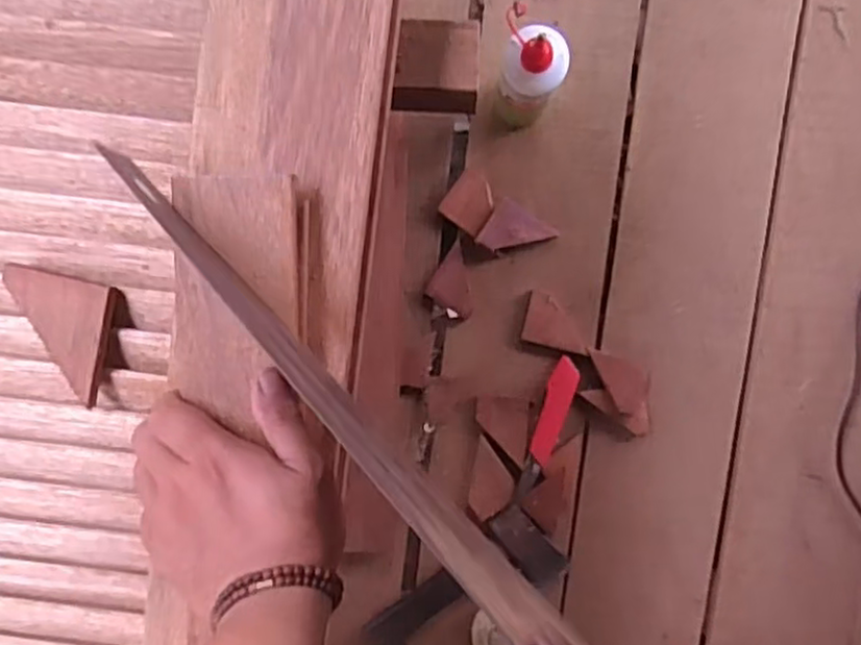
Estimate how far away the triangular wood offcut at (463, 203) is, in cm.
90.5
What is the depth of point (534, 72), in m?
0.755
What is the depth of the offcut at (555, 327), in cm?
91.7
